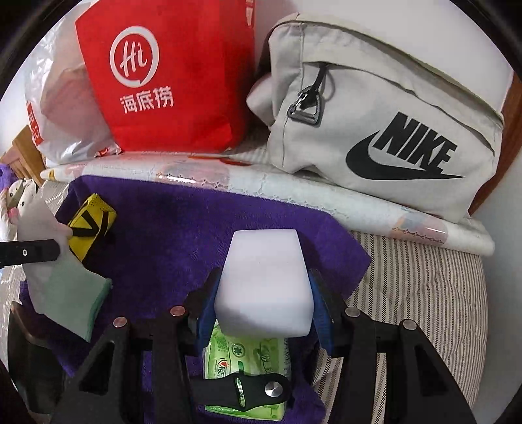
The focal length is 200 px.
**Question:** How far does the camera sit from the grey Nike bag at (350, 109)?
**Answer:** 14.5 cm, roughly.

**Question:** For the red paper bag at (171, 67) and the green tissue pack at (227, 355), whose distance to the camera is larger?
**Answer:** Looks like the red paper bag.

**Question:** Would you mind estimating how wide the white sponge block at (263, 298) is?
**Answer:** It's about 4.9 cm across.

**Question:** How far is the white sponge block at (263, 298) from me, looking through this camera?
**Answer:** That's 9.5 cm.

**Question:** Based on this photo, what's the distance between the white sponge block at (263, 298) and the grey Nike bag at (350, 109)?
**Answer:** Around 16.3 cm, point to point.

